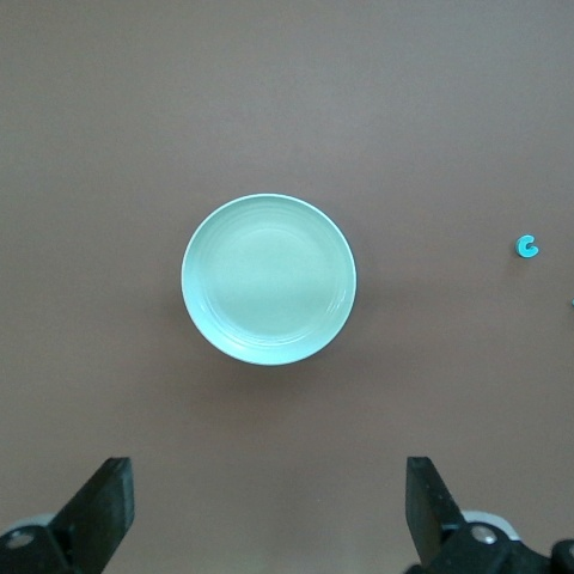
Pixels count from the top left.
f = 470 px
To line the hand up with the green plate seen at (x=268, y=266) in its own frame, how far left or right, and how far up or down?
The gripper should go 2.7 cm to the left and 5.9 cm up.

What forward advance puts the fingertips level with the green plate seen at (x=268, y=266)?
38.2 cm from the fingertips.

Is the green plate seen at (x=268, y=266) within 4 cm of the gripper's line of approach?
nope

